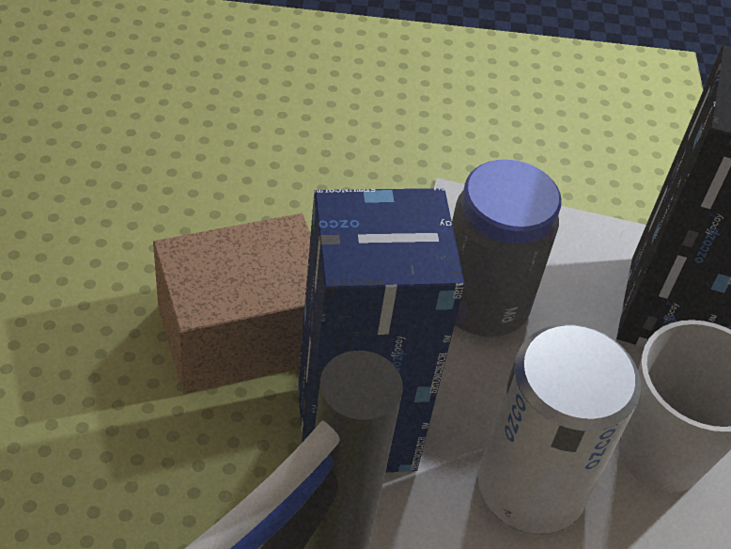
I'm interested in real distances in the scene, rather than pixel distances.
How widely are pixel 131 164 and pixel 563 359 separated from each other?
14.87 inches

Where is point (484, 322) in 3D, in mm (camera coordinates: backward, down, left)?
(-732, 31, -76)

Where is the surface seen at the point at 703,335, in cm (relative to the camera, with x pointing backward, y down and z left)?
(-66.4, 3.5, -19.7)

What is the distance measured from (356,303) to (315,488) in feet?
0.470

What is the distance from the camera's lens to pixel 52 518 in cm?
64.3

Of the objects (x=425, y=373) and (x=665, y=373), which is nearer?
(x=425, y=373)

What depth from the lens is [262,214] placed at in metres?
0.804

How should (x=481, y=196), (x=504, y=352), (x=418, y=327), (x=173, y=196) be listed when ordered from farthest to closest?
(x=173, y=196) > (x=504, y=352) > (x=481, y=196) > (x=418, y=327)

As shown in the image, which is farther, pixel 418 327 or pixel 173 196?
pixel 173 196

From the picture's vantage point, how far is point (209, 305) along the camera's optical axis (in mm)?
666

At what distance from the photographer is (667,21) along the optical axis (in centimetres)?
215.8

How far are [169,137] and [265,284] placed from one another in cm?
21.3

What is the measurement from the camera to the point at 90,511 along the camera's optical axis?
648 millimetres

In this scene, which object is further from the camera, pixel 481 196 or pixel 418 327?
pixel 481 196

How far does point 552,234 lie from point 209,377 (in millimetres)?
226

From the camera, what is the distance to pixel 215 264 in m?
0.686

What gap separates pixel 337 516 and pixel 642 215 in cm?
46.8

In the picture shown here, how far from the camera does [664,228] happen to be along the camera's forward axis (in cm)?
67.5

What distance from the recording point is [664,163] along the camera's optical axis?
2.875 feet

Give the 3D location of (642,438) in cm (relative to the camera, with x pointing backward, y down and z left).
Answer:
(-65.9, 9.5, -16.0)

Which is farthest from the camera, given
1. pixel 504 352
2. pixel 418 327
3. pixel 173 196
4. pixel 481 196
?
pixel 173 196

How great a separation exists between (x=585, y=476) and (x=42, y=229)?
0.401m

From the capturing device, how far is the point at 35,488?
654 mm
